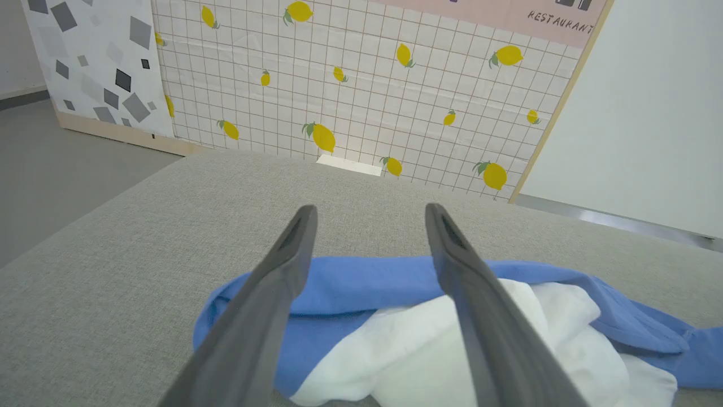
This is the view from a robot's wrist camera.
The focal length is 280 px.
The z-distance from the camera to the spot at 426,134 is 34 in.
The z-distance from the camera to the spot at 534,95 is 30 in.
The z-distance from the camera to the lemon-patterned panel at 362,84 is 33 in.
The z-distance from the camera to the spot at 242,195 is 13 in.
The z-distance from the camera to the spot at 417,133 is 34 in.
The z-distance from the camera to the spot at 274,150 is 38 in.
